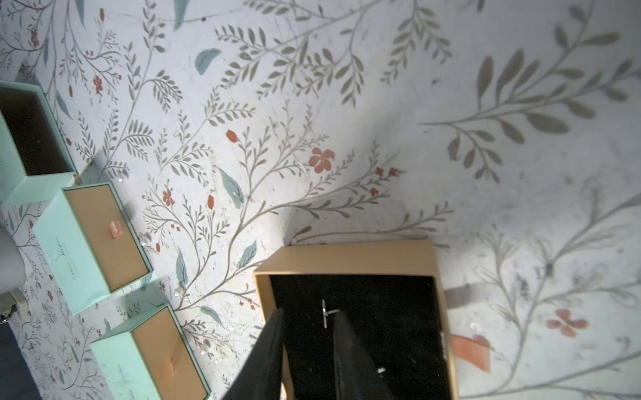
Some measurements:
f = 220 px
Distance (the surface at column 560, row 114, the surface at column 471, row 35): 4.4cm
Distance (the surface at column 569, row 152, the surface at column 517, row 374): 9.7cm
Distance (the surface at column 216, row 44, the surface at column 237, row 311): 17.7cm
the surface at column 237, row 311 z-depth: 17.8cm
